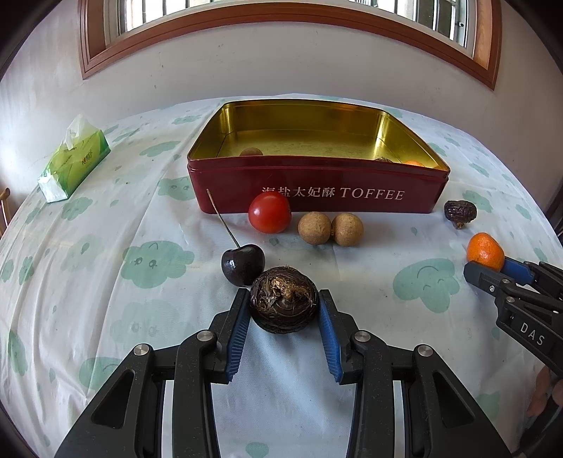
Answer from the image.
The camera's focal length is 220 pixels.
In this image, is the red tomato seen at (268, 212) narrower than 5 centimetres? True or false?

true

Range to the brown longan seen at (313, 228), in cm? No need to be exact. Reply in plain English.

The brown longan seen at (313, 228) appears at a camera distance of 14 centimetres.

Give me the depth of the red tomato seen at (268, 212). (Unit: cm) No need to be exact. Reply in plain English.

The camera sees the red tomato seen at (268, 212) at a depth of 15 centimetres.

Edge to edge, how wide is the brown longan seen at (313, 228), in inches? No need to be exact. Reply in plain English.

In reality, the brown longan seen at (313, 228) is 1 inch wide.

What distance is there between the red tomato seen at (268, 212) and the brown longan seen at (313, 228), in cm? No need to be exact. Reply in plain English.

The real-world distance between the red tomato seen at (268, 212) and the brown longan seen at (313, 228) is approximately 3 centimetres.

